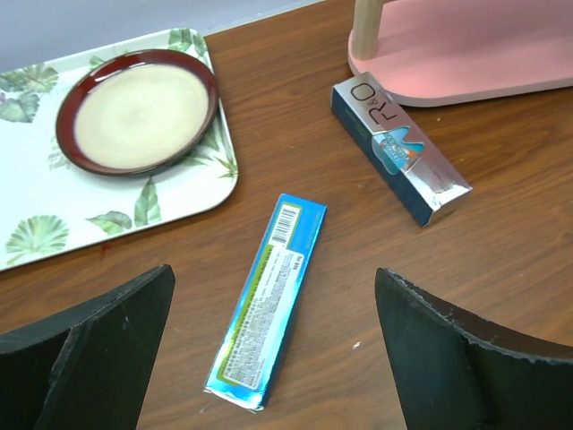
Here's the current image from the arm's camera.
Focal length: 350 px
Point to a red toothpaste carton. I can't see the red toothpaste carton here.
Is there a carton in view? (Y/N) Y.
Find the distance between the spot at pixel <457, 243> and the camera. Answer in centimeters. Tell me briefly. Somewhere near 35.3 cm.
